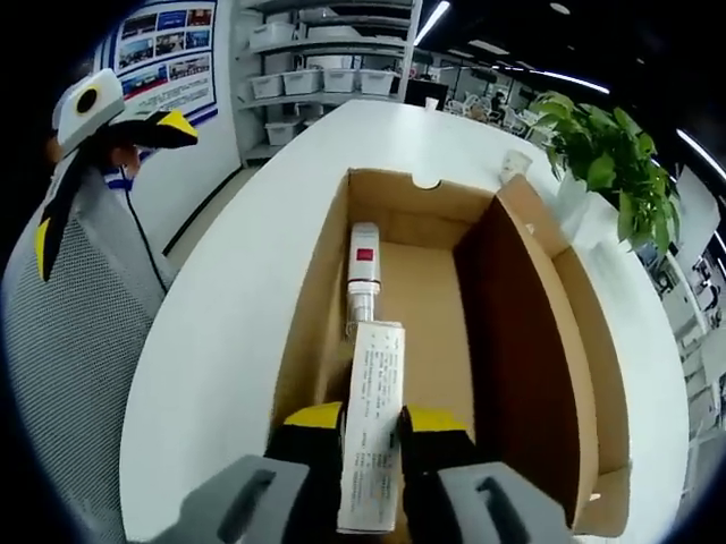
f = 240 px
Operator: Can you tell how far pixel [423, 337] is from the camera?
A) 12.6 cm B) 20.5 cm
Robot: B) 20.5 cm
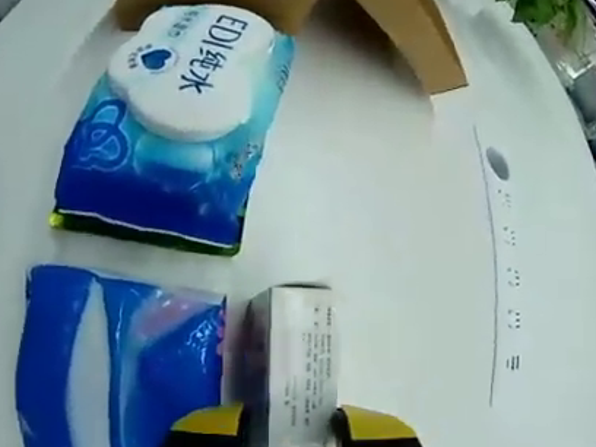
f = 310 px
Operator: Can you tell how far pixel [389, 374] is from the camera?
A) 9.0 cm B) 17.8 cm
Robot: B) 17.8 cm
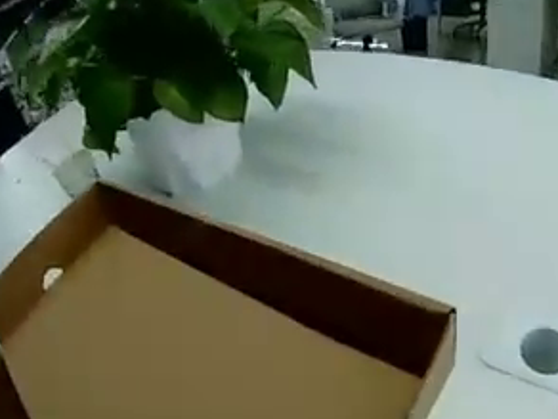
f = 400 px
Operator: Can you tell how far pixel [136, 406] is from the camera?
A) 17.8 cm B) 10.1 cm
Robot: A) 17.8 cm
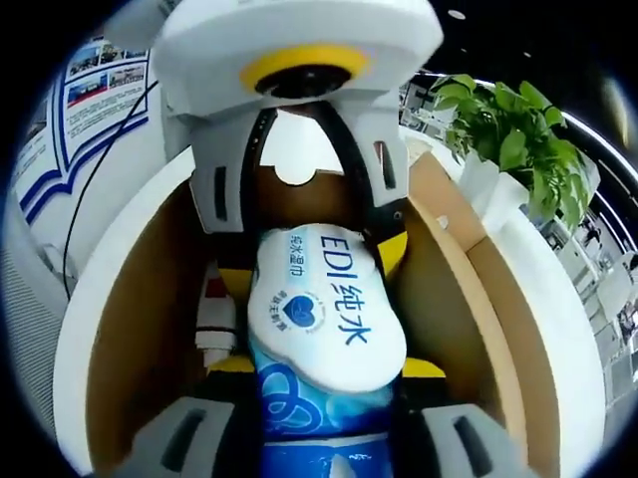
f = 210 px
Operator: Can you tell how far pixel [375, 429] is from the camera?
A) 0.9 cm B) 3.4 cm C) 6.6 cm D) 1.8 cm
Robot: C) 6.6 cm
